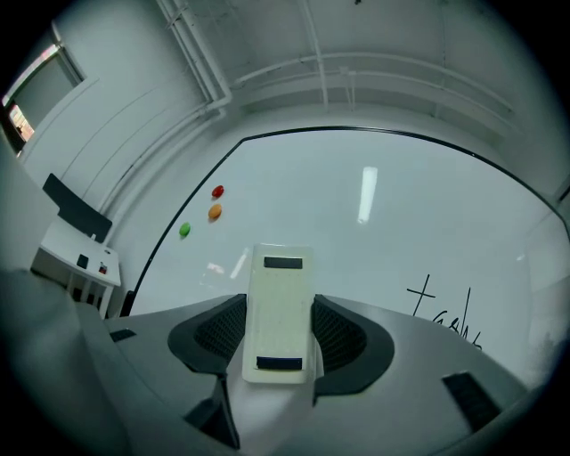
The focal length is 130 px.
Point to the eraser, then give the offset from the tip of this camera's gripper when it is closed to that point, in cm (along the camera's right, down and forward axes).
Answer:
[279,312], offset (0.4, 0.8, -1.8)

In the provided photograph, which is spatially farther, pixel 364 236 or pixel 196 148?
pixel 196 148

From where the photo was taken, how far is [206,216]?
0.237 metres

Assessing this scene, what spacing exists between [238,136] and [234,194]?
146.0 cm

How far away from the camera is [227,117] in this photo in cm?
161.8

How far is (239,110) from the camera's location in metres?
1.741

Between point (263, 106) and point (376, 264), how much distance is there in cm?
258.7

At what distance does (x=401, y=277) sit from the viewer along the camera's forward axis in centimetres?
9.7

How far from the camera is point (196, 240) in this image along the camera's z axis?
0.213 metres

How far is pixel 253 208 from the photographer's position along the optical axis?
7.97 inches

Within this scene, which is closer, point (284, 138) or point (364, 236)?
point (364, 236)

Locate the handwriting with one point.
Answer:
[439, 316]

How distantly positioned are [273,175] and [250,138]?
0.267 metres

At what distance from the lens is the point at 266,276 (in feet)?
0.307

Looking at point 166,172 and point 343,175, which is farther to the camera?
point 166,172

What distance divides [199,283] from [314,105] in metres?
2.118

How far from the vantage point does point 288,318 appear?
0.087 metres

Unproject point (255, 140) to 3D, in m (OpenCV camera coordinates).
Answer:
(-0.088, -0.268, 0.364)

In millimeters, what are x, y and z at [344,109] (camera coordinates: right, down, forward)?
(662, -1297, 1121)
